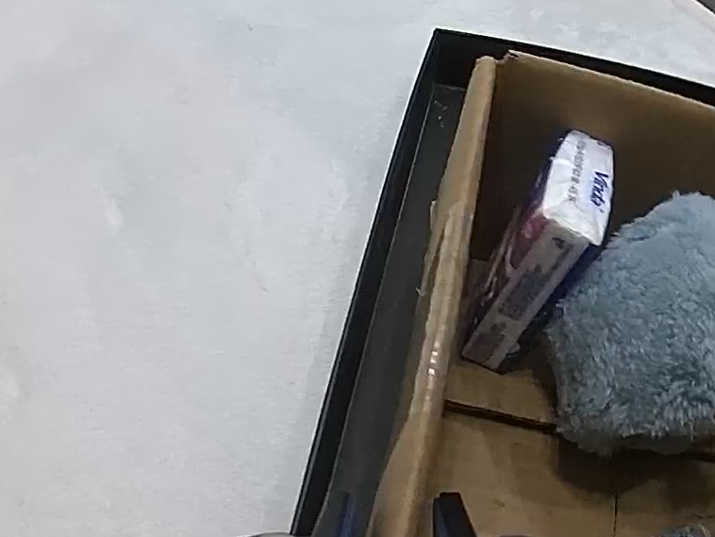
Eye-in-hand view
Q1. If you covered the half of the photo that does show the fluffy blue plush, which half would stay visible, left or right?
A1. left

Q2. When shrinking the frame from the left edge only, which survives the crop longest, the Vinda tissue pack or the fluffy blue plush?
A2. the fluffy blue plush

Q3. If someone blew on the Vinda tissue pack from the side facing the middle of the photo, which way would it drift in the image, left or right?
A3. right

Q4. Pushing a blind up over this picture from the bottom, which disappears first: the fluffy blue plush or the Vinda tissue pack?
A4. the fluffy blue plush

